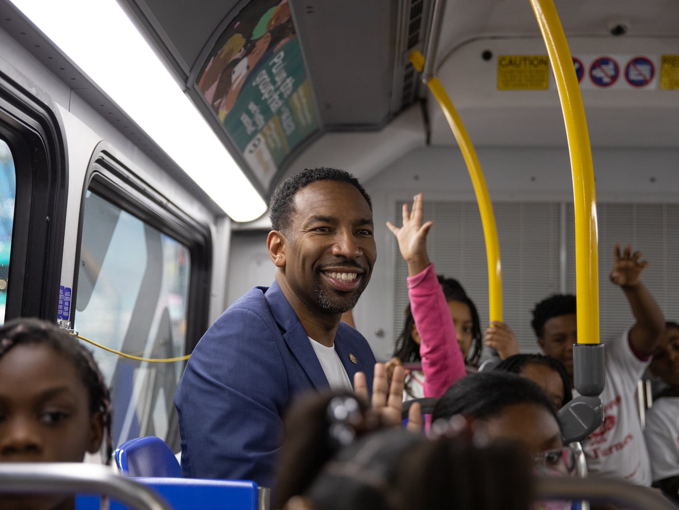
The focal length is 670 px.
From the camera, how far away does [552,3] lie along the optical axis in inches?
67.9

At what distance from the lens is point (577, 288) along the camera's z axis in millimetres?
1676

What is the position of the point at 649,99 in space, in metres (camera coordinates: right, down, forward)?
(1.74, -0.88, 3.79)

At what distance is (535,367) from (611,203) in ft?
8.82

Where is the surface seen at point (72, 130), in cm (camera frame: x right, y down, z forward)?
(-86, -40, 214)

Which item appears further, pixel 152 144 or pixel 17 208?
pixel 152 144

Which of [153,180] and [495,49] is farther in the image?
[495,49]

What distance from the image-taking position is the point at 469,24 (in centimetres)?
368

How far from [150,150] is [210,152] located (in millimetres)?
266

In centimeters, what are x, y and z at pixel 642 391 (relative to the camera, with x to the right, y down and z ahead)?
(180, 81, 399)

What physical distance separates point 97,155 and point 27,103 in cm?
46

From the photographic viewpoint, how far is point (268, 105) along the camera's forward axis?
344cm

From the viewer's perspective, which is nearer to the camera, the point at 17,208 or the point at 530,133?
the point at 17,208

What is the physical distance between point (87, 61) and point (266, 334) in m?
0.95

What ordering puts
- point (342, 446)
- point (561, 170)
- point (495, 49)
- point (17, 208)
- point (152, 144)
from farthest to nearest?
point (561, 170), point (495, 49), point (152, 144), point (17, 208), point (342, 446)

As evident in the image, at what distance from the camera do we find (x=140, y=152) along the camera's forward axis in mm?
2807

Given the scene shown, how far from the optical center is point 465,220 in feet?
14.8

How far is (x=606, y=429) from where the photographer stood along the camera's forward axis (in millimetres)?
3237

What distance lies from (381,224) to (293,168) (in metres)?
0.70

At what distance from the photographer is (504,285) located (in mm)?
4485

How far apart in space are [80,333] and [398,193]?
8.27 feet

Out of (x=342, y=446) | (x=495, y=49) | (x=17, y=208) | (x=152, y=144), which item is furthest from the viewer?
(x=495, y=49)

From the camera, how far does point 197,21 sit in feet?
7.12
